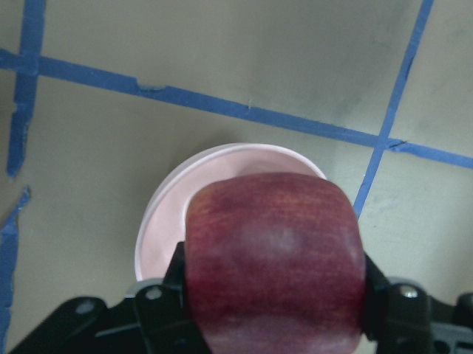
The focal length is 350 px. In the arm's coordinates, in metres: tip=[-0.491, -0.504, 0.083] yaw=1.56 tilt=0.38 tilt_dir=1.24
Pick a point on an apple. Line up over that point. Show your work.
Apple: pixel (275, 256)
Where the gripper would land: (267, 259)
Offset right in the picture ~ -0.011 m, ignoring height (the point only appears right of the landing spot because of the viewpoint)
Offset up in the picture ~ 0.023 m
Picture right, in the arm's axes = (cos(yaw), sin(yaw)) = (cos(1.56), sin(1.56)) = (0.011, 1.000)
Picture up, in the arm's axes = (-sin(yaw), cos(yaw)) = (-1.000, 0.011)
Move = offset right * picture right + offset up * picture up = -0.011 * (0.011, 1.000) + 0.023 * (-1.000, 0.011) = (-0.023, -0.011) m
New position = tip + move = (-0.491, -0.504) + (-0.023, -0.011) = (-0.514, -0.515) m
Length of the move = sqrt((-0.023)**2 + (-0.011)**2) = 0.025 m
Lined up before moving (within 0.02 m)? 0.025 >= 0.02, so no
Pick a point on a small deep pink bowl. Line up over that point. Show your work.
Small deep pink bowl: pixel (227, 161)
Where the gripper would land: (267, 259)
Offset right in the picture ~ -0.002 m
Offset up in the picture ~ 0.034 m
Picture right, in the arm's axes = (cos(yaw), sin(yaw)) = (cos(1.56), sin(1.56)) = (0.011, 1.000)
Picture up, in the arm's axes = (-sin(yaw), cos(yaw)) = (-1.000, 0.011)
Move = offset right * picture right + offset up * picture up = -0.002 * (0.011, 1.000) + 0.034 * (-1.000, 0.011) = (-0.034, -0.002) m
New position = tip + move = (-0.491, -0.504) + (-0.034, -0.002) = (-0.525, -0.506) m
Length of the move = sqrt((-0.034)**2 + (-0.002)**2) = 0.034 m
Lined up before moving (within 0.02 m)? 0.034 >= 0.02, so no
